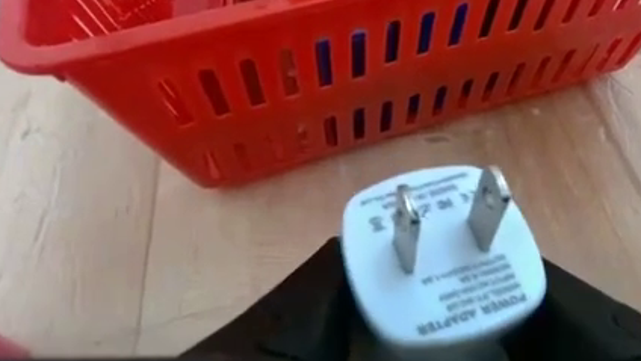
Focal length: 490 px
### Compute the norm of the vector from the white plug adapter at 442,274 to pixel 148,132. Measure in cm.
7.1 centimetres.

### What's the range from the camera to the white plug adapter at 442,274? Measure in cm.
6.9 centimetres.

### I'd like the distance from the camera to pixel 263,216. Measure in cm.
13.2 centimetres.

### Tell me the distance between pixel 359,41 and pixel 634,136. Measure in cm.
8.8 centimetres.

